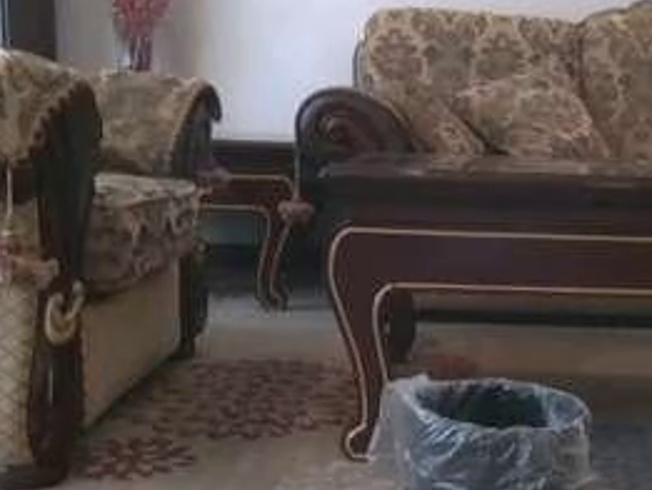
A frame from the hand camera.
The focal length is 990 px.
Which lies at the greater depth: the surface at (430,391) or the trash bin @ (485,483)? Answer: The more distant is the surface at (430,391).
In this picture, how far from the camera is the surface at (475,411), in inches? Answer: Somewhere near 49.7 inches.
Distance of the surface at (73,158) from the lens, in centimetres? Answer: Looks like 159.3 centimetres.
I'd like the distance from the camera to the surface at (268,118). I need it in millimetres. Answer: I'd say 3786 millimetres.
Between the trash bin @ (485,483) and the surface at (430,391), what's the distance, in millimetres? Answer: About 192 millimetres apart.
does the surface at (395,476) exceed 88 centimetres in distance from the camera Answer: Yes.
